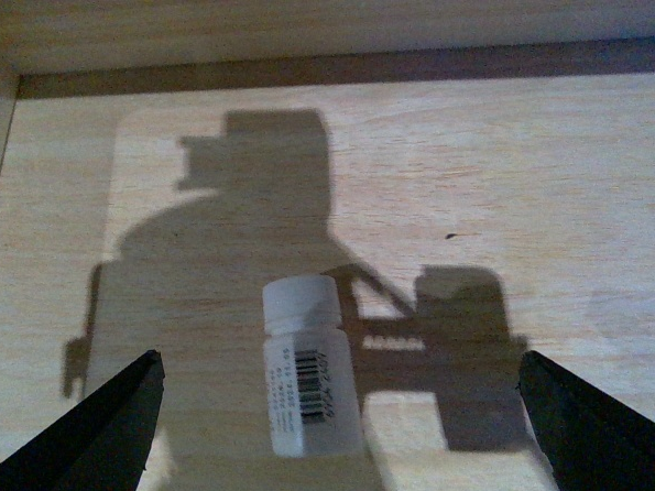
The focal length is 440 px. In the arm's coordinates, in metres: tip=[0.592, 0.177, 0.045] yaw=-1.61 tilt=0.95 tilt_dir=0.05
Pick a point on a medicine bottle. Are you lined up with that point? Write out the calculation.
Medicine bottle: at (308, 369)
Going straight down, the gripper lands at: (341, 390)
Error right in the image ~ -0.009 m
Error up in the image ~ 0.006 m
Image right, in the arm's axes = (cos(yaw), sin(yaw)) = (cos(-1.61), sin(-1.61)) = (-0.039, -0.999)
Image up, in the arm's axes = (-sin(yaw), cos(yaw)) = (0.999, -0.039)
Move = error right * image right + error up * image up = -0.009 * (-0.039, -0.999) + 0.006 * (0.999, -0.039) = (0.006, 0.009) m
Goal = tip + move = (0.592, 0.177) + (0.006, 0.009) = (0.598, 0.186) m
Distance to move = sqrt(0.006**2 + 0.009**2) = 0.011 m
Lined up (within 0.02 m)? 0.011 < 0.02, so yes
